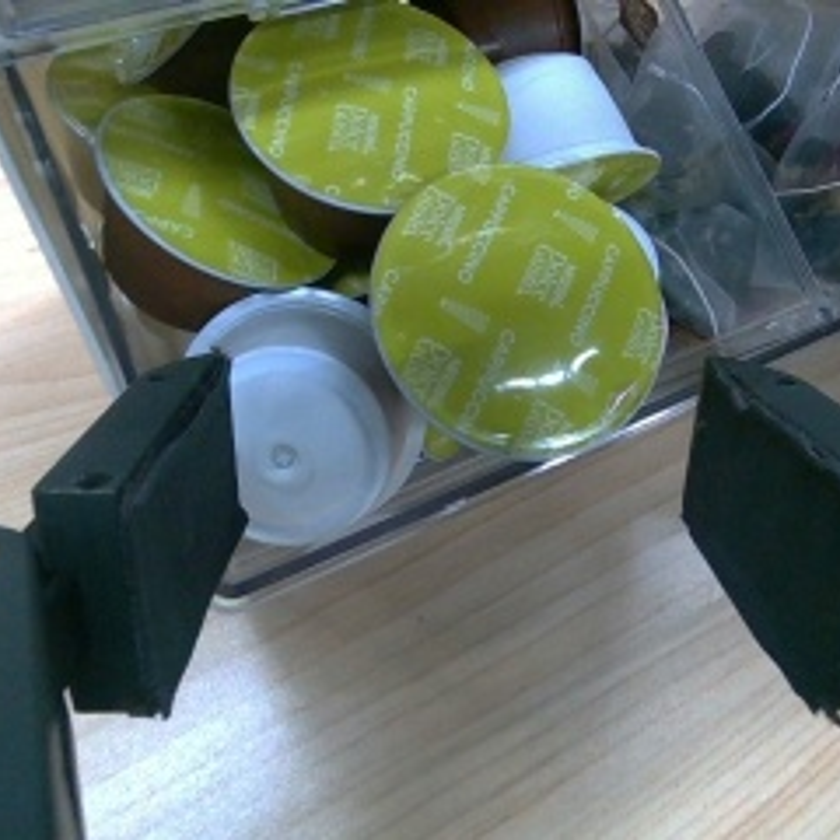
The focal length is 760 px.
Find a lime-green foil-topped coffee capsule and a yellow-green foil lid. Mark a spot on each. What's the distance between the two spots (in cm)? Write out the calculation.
Lime-green foil-topped coffee capsule: at (516, 306), depth ≈ 12.8 cm
Yellow-green foil lid: at (369, 92), depth ≈ 14.1 cm
Difference across the image ≈ 4.9 cm
Depth difference = 14.1 - 12.8 = 1.3 cm
Distance = sqrt(difference across the image^2 + depth difference^2) = sqrt(4.9^2 + 1.3^2) = 5.1 cm
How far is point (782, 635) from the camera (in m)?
0.081
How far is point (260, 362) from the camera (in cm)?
13.1
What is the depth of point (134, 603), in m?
0.070
